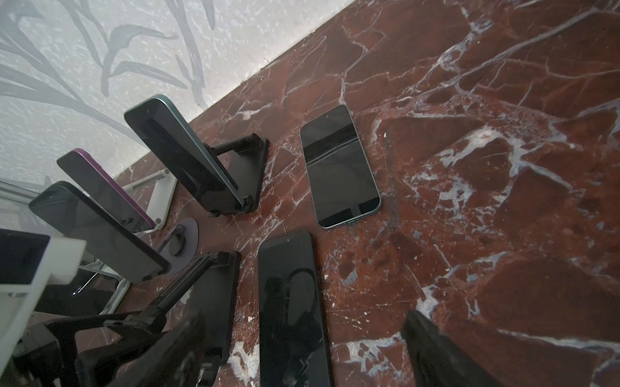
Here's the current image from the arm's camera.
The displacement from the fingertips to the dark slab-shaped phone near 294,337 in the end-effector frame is 6 mm left, 117 mm down and 65 mm forward.
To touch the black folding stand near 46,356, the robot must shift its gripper 179 mm left, 77 mm down and 29 mm forward.
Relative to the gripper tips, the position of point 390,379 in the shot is lower.
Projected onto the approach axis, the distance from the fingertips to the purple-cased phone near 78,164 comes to 240 mm.
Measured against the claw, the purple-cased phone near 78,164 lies left.
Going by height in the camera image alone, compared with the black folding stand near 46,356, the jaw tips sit higher.
